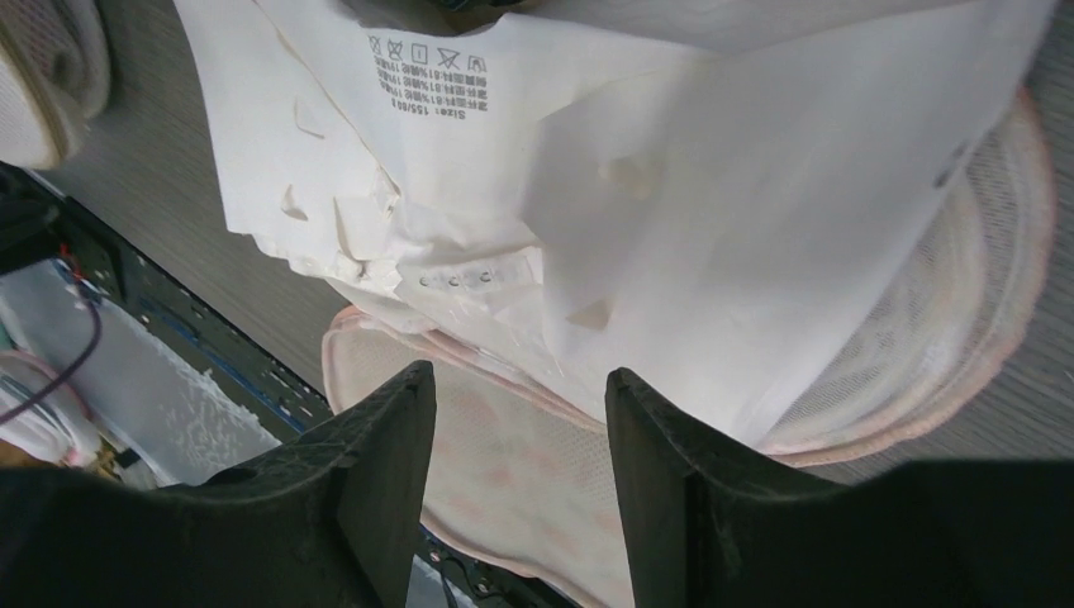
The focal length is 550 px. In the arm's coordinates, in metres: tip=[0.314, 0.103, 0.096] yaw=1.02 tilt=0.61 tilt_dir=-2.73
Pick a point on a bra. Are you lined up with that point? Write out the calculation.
Bra: at (488, 431)
Going straight down, the gripper lands at: (597, 295)
Error right in the image: about -0.080 m
Error up in the image: about -0.136 m
Image right, in the arm's axes = (cos(yaw), sin(yaw)) = (cos(1.02), sin(1.02)) = (0.523, 0.852)
Image up, in the arm's axes = (-sin(yaw), cos(yaw)) = (-0.852, 0.523)
Move = error right * image right + error up * image up = -0.080 * (0.523, 0.852) + (-0.136) * (-0.852, 0.523) = (0.074, -0.139) m
Target = tip + move = (0.314, 0.103) + (0.074, -0.139) = (0.388, -0.036) m
Length of the move = sqrt(0.074^2 + (-0.139)^2) = 0.157 m
Lined up (within 0.02 m)? 0.157 >= 0.02, so no
